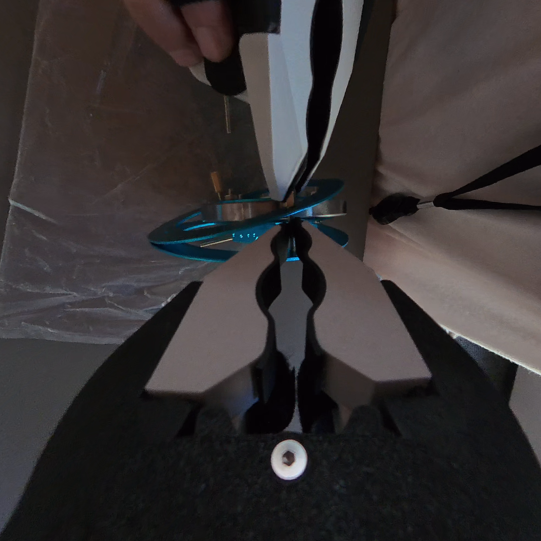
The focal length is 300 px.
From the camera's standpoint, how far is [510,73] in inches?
6.02

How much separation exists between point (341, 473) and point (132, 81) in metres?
0.251

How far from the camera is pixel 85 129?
0.692 ft

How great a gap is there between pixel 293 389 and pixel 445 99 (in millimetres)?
279

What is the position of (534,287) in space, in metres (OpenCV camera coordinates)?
(0.178, 0.011, 0.186)

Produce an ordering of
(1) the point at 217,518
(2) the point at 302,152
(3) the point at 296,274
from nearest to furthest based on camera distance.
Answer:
(1) the point at 217,518, (2) the point at 302,152, (3) the point at 296,274

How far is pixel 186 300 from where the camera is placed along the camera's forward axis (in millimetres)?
91

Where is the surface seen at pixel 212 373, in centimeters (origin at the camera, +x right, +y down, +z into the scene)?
(-1.2, 2.3, 7.0)

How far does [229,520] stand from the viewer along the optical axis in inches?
1.82

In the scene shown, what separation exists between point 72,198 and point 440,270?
29.7cm

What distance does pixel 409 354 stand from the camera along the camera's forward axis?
7.1cm

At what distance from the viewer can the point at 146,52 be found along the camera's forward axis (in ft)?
0.668

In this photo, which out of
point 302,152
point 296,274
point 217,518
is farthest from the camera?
point 296,274

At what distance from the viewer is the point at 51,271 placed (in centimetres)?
23.2

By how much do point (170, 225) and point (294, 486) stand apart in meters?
0.128

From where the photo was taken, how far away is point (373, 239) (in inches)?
11.52

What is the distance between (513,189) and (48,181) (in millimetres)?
311

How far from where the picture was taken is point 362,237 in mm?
270

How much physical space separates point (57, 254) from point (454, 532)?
26.4 centimetres

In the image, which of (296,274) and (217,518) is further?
(296,274)

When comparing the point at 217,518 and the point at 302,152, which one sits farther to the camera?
the point at 302,152

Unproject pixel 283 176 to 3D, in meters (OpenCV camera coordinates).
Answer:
(0.006, -0.041, 0.125)
